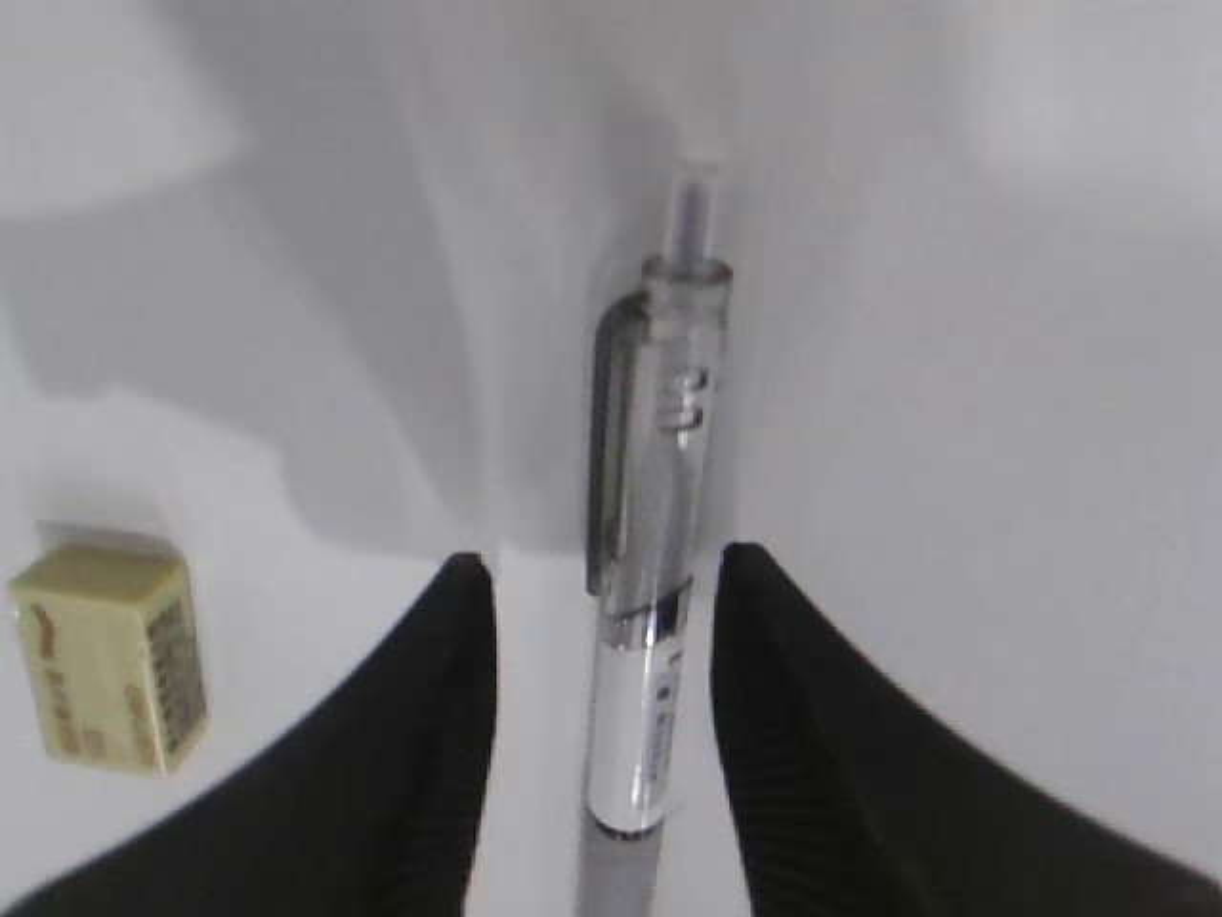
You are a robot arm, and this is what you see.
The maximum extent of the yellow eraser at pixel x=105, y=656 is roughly 3.4 cm.
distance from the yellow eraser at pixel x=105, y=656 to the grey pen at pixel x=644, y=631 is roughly 7.8 cm
